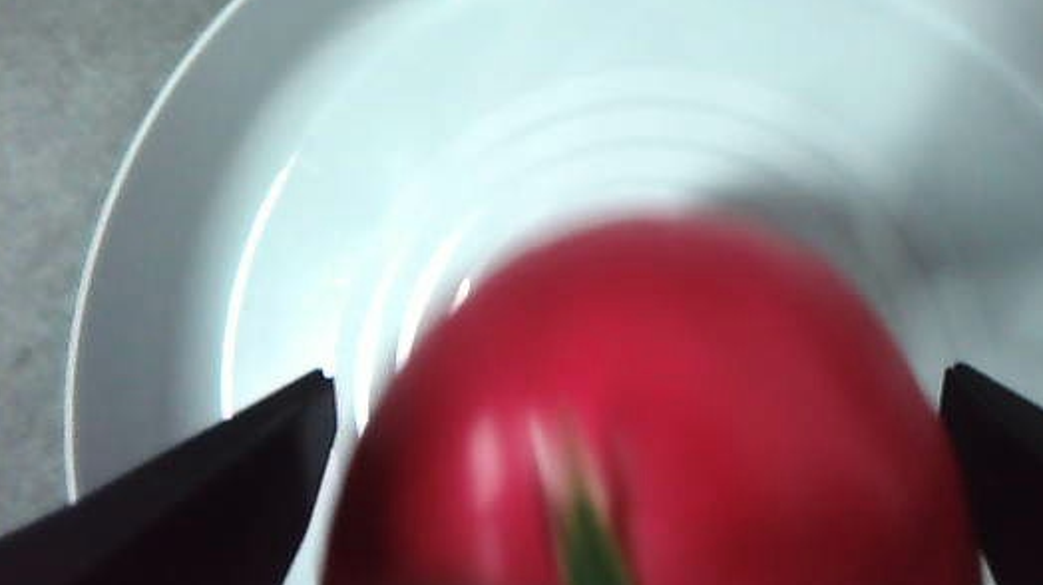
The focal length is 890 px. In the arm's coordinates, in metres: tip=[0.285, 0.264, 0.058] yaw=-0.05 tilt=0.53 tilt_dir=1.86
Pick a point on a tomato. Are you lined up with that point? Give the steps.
Tomato: pixel (661, 442)
Spot straight below the gripper: (643, 396)
Error right in the image ≈ 0.008 m
Error up in the image ≈ 0.000 m
Image right, in the arm's axes = (cos(yaw), sin(yaw)) = (cos(-0.05), sin(-0.05)) = (0.999, -0.050)
Image up, in the arm's axes = (-sin(yaw), cos(yaw)) = (0.050, 0.999)
Move = error right × image right + error up × image up = 0.008 × (0.999, -0.050) + 0.000 × (0.050, 0.999) = (0.008, 0.000) m
Goal = tip + move = (0.285, 0.264) + (0.008, 0.000) = (0.293, 0.264) m
Distance to move = √(0.008² + 0.000²) = 0.008 m
Lined up (within 0.02 m)? 0.008 < 0.02, so yes
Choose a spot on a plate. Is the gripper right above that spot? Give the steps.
Plate: pixel (641, 2)
Spot straight below the gripper: (643, 396)
Error right in the image ≈ -0.005 m
Error up in the image ≈ 0.063 m
Image right, in the arm's axes = (cos(yaw), sin(yaw)) = (cos(-0.05), sin(-0.05)) = (0.999, -0.050)
Image up, in the arm's axes = (-sin(yaw), cos(yaw)) = (0.050, 0.999)
Move = error right × image right + error up × image up = -0.005 × (0.999, -0.050) + 0.063 × (0.050, 0.999) = (-0.002, 0.063) m
Goal = tip + move = (0.285, 0.264) + (-0.002, 0.063) = (0.283, 0.327) m
Distance to move = √((-0.002)² + 0.063²) = 0.063 m
Lined up (within 0.02 m)? 0.063 ≥ 0.02, so no
